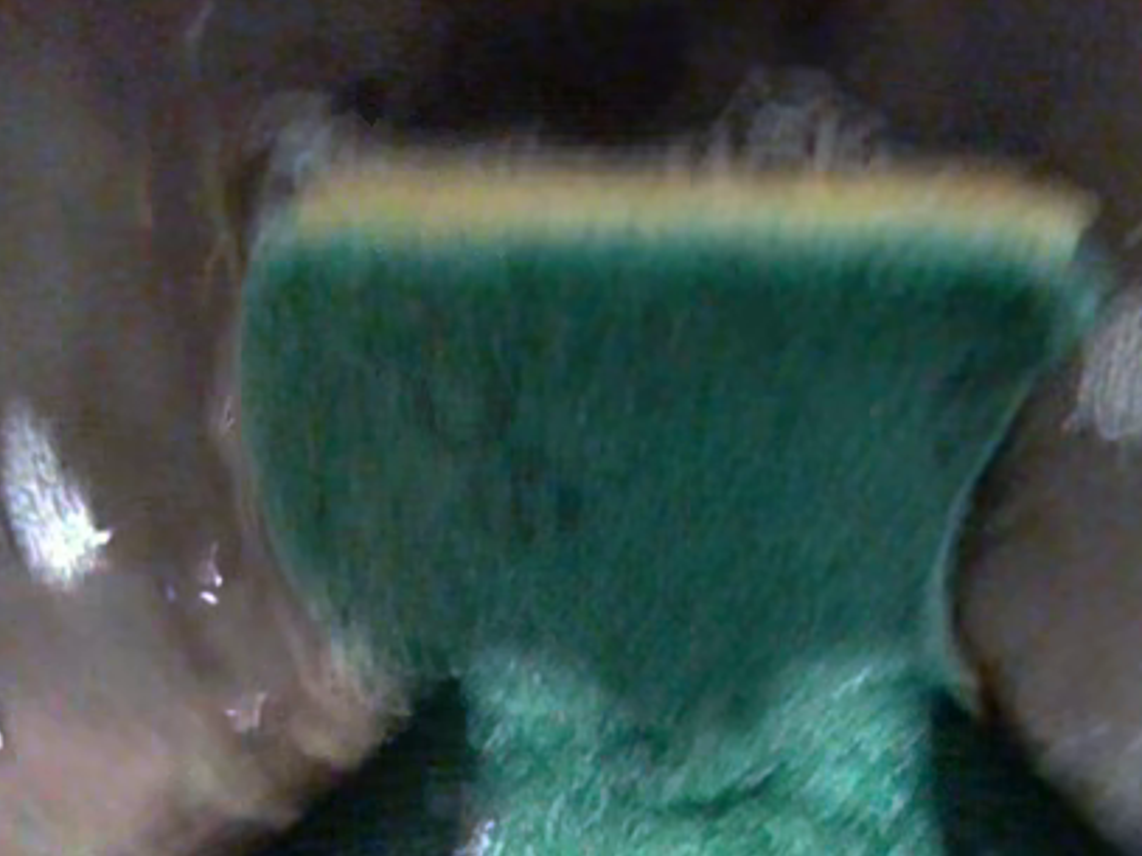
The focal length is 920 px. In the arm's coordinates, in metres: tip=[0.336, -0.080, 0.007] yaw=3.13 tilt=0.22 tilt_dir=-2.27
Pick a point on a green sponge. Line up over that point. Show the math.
Green sponge: at (638, 388)
Going straight down, the gripper lands at: (687, 719)
Gap right in the picture ≈ -0.005 m
Gap up in the picture ≈ 0.036 m
Picture right, in the arm's axes = (cos(yaw), sin(yaw)) = (cos(3.13), sin(3.13)) = (-1.000, 0.012)
Picture up, in the arm's axes = (-sin(yaw), cos(yaw)) = (-0.012, -1.000)
Move = gap right * picture right + gap up * picture up = -0.005 * (-1.000, 0.012) + 0.036 * (-0.012, -1.000) = (0.005, -0.036) m
Target = tip + move = (0.336, -0.080) + (0.005, -0.036) = (0.341, -0.116) m
Distance to move = sqrt(0.005^2 + (-0.036)^2) = 0.036 m
Already lined up (within 0.02 m)? 0.036 >= 0.02, so no
